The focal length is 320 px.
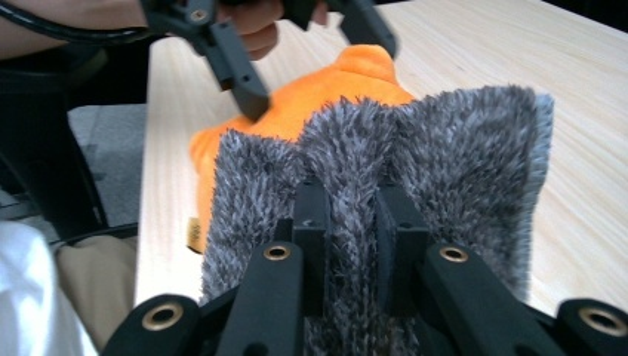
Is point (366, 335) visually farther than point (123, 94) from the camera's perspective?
No

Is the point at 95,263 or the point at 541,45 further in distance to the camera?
the point at 541,45

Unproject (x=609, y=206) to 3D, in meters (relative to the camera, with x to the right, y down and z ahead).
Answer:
(0.207, 0.020, 0.225)

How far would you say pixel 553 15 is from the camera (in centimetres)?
47.2

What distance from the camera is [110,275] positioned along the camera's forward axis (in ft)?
0.922

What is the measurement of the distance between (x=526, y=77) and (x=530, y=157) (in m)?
0.330

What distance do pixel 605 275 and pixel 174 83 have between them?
0.407 metres

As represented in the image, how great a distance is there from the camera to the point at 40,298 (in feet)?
0.783

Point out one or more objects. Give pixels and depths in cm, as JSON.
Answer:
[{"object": "grey fuzzy cloth", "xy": [415, 149], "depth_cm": 9.2}, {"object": "orange plush toy", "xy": [333, 85], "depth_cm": 13.6}]

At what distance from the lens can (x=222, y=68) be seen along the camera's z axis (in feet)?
0.425

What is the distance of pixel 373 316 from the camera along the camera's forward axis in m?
0.083

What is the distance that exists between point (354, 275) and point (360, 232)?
11mm

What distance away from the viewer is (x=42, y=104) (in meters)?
0.330

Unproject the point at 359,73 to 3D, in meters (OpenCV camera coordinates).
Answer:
(0.020, -0.047, 0.144)

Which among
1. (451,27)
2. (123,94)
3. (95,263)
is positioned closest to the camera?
(95,263)

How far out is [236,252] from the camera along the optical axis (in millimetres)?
92

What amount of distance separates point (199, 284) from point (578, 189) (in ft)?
0.898

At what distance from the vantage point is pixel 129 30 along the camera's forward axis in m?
0.261
